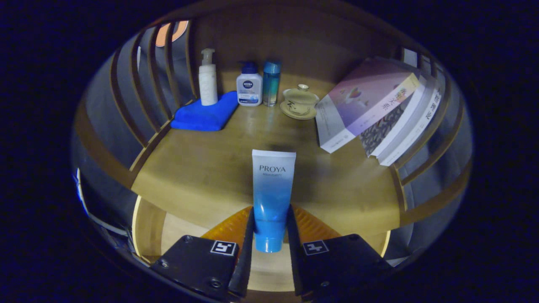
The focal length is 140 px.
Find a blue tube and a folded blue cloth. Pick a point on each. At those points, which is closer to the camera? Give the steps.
Blue tube: at (271, 198), depth ≈ 12.3 cm
Folded blue cloth: at (204, 115), depth ≈ 24.8 cm
Compare the depths: 12.3 < 24.8
Closer to the camera: blue tube
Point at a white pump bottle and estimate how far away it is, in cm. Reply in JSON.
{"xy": [207, 80], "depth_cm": 25.4}
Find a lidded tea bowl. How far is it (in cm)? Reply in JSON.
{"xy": [300, 101], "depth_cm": 25.0}
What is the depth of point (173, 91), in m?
0.226
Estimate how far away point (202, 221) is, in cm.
14.0
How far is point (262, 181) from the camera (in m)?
0.123
